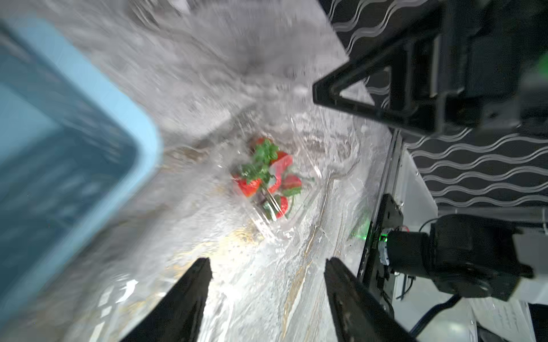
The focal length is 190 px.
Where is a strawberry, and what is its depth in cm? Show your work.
Pixel: (292, 184)
Opposite edges: (291, 174), (291, 195)
Apparent size = 195 - 174 = 21 px
Real size ≈ 2.6 cm
Distance = focal length × real size / apparent size = 190 × 2.6 / 21 = 23.5 cm
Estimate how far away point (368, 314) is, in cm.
6.1
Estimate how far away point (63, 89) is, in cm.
8.5
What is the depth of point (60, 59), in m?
0.073
